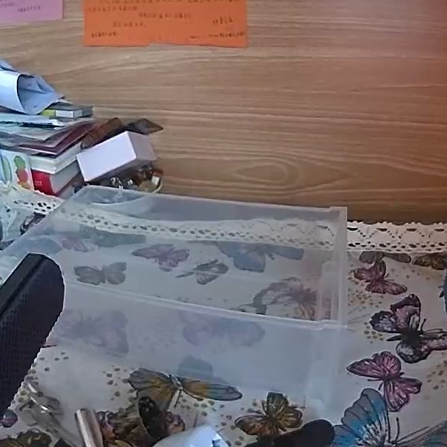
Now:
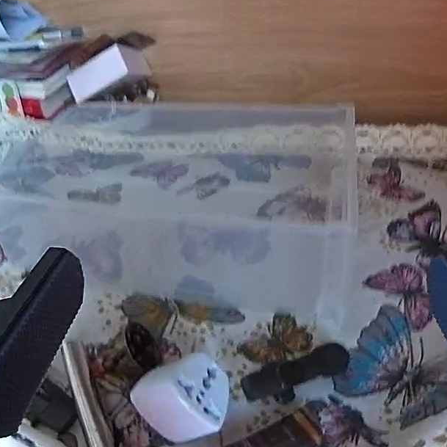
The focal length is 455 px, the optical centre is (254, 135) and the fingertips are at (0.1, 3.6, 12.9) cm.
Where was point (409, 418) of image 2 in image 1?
out of view
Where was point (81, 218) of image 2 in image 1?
[87, 293]
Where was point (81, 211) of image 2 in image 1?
[87, 286]
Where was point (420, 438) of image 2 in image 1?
out of view
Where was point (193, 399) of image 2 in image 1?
out of view
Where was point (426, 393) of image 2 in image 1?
out of view
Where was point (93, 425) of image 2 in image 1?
out of view
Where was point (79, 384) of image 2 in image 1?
out of view
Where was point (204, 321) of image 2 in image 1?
[205, 398]
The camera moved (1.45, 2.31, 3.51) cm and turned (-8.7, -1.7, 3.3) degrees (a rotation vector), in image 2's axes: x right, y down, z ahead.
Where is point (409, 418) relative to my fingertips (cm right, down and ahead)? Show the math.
In image 1: out of view, so can't triangulate
Estimated depth ≈ 17.8 cm
Right of the camera ≈ 7.5 cm
Down from the camera ≈ 13.6 cm
Offset = (right, down, depth) - fingertips = (7.5, 13.6, 17.8) - (0.1, 3.6, 12.9) = (7.4, 10.0, 4.9) cm
Between the fingers? no
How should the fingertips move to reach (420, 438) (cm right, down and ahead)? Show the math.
In image 1: out of view, so can't triangulate
Estimated depth ≈ 15.8 cm
Right of the camera ≈ 7.3 cm
Down from the camera ≈ 13.4 cm
Offset = (right, down, depth) - fingertips = (7.3, 13.4, 15.8) - (0.1, 3.6, 12.9) = (7.2, 9.8, 2.9) cm
Between the fingers? no
